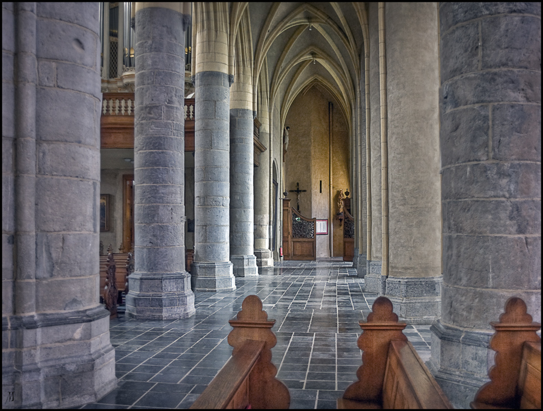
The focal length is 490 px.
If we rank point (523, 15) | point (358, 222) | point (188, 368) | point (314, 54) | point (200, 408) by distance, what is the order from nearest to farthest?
point (200, 408)
point (523, 15)
point (188, 368)
point (358, 222)
point (314, 54)

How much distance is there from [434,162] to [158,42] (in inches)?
178

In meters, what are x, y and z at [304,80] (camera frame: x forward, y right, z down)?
(24.59, 1.67, -6.23)

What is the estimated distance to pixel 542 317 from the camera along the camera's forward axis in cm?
346

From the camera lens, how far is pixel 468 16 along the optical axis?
3799mm

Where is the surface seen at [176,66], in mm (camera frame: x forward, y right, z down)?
(7695, -1486, -2178)

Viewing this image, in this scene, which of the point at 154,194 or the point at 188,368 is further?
the point at 154,194

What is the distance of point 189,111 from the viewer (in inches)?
510

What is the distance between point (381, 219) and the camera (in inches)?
374

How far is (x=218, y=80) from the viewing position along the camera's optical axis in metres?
11.1

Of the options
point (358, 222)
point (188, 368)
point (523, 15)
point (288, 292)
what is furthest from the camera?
point (358, 222)

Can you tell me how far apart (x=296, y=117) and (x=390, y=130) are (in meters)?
20.9

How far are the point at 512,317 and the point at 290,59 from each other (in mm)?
18906

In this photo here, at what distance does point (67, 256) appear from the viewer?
12.8 ft

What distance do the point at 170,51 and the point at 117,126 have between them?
5433 millimetres

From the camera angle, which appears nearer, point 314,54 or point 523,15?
point 523,15

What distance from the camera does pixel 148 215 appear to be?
24.5 feet

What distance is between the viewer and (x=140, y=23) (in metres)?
7.73

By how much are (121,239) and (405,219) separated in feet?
41.7

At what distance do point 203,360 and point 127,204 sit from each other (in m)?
13.3

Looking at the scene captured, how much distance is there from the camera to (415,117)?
7090 millimetres

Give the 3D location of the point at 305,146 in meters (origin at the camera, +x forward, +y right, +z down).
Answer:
(27.55, 1.90, -3.30)
